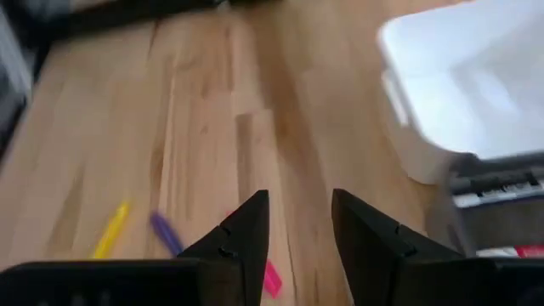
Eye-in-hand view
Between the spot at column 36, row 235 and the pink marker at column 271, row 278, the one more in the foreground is the pink marker at column 271, row 278.
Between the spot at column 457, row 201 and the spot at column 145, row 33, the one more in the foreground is the spot at column 457, row 201.
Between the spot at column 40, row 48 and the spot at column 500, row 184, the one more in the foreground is the spot at column 500, row 184.
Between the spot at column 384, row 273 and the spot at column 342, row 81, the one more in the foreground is the spot at column 384, row 273.
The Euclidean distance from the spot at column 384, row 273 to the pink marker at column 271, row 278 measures 0.195 meters.
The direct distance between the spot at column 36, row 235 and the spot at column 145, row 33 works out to 0.322 meters.
